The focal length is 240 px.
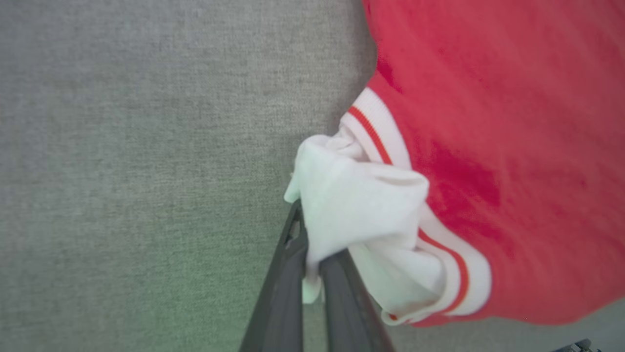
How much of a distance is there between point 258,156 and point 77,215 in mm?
75

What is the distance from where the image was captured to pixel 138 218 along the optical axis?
95 mm

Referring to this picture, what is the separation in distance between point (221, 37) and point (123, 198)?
7.9 cm

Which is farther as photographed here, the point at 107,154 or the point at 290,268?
the point at 107,154

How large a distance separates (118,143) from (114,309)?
6.8cm

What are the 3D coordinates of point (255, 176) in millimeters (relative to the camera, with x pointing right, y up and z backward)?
(-24, -3, -104)

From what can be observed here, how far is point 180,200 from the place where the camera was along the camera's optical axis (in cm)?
9.8

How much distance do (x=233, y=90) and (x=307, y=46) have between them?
0.040 m

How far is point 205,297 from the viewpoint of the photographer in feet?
0.330

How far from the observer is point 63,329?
90 millimetres

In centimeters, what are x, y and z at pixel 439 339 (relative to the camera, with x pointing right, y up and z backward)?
(6.6, -8.8, -12.1)

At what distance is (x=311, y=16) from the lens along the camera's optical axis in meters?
0.113

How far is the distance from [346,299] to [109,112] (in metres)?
0.112

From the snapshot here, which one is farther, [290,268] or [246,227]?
[246,227]

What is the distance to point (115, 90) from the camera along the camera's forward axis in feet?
0.314

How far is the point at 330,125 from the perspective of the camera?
11.1 centimetres

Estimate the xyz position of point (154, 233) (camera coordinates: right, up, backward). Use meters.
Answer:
(-0.064, -0.026, -0.096)

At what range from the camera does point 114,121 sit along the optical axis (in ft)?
0.311

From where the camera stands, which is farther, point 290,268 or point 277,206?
point 277,206

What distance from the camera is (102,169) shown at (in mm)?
93
